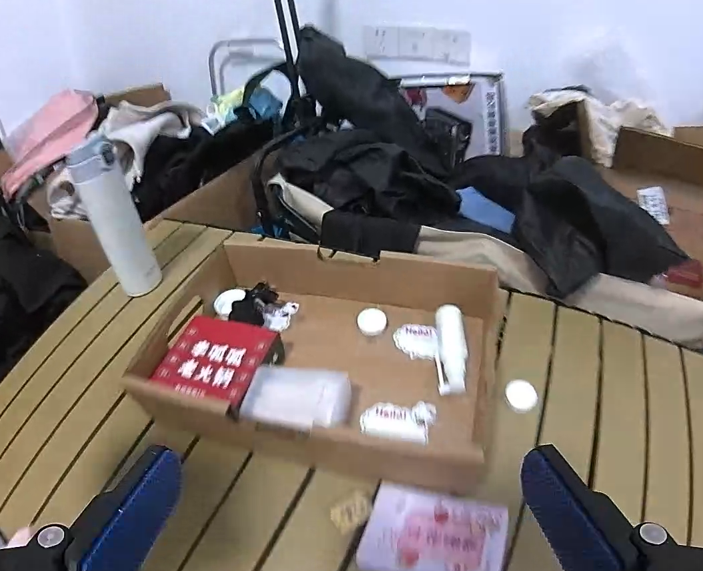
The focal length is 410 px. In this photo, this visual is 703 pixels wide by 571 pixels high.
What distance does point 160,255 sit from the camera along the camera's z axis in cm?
58.4

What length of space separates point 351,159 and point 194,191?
300mm

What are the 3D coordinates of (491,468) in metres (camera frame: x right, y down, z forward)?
(0.117, 0.149, 0.302)

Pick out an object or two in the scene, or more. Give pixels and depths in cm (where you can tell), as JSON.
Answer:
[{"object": "shallow cardboard box", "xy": [483, 343]}, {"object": "pink-and-white box", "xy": [436, 533], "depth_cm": 25.0}, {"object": "clear packet", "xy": [296, 397]}, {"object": "white cap", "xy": [521, 395], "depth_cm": 34.4}, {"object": "red box", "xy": [213, 363], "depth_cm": 36.6}, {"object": "white tube", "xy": [451, 347], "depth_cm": 37.0}]

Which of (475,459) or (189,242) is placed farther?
(189,242)

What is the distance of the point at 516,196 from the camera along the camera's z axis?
661 millimetres

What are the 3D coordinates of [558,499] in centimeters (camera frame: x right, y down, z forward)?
(4.9, 4.8, 7.7)

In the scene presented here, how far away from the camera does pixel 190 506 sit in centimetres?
29.1

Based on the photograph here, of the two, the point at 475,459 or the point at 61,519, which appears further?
the point at 61,519

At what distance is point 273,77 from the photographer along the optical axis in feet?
2.924

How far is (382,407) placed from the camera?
1.156 feet

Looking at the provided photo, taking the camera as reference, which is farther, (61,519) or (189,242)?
(189,242)

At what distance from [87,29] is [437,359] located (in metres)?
1.657

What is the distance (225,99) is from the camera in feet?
2.707

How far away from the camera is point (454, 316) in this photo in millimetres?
393

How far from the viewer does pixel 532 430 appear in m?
0.323

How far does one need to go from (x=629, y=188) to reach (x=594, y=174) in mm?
159

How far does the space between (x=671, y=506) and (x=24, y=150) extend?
5.759 feet
